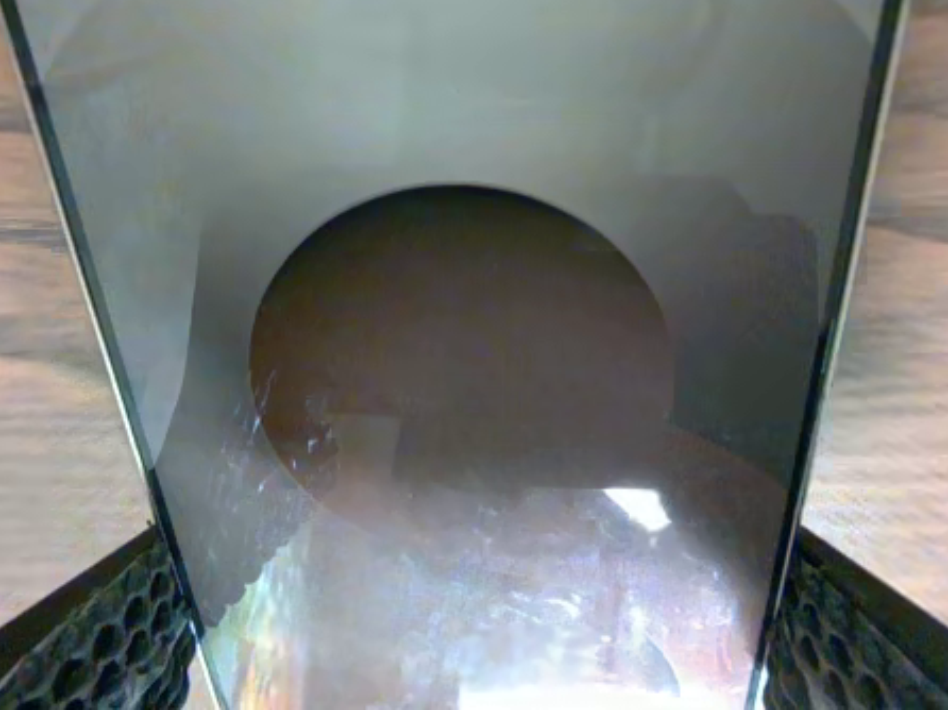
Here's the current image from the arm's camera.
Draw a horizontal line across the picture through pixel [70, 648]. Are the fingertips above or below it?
above
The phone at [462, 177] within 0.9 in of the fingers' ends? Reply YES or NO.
NO
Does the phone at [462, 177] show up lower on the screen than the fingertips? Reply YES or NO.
NO
